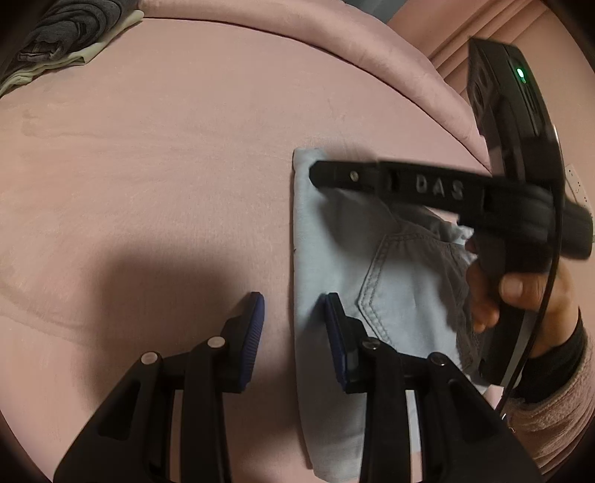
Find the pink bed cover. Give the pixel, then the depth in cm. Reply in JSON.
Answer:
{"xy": [167, 148], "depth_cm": 12.1}

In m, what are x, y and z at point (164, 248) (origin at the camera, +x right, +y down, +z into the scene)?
(-0.066, 0.003, 0.100)

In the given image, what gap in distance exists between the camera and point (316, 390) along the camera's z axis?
102 millimetres

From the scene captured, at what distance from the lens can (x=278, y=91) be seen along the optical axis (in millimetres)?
197

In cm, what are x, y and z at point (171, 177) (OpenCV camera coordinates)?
(-7.4, -3.9, 11.6)

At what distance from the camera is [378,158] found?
0.726ft

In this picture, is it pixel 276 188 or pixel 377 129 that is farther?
pixel 377 129

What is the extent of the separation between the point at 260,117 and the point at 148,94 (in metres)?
0.10

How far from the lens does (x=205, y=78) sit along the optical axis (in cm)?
16.3

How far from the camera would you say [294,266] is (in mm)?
128

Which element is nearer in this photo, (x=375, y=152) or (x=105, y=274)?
(x=105, y=274)

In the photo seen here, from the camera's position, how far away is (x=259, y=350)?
0.333 ft

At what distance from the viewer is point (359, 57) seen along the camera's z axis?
1.049ft

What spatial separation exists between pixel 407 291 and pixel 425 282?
0.070 feet

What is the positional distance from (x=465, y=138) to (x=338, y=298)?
68.5cm

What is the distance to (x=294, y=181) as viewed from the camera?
0.15 metres

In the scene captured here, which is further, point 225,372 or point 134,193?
point 134,193

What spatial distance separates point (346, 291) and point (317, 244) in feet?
0.11
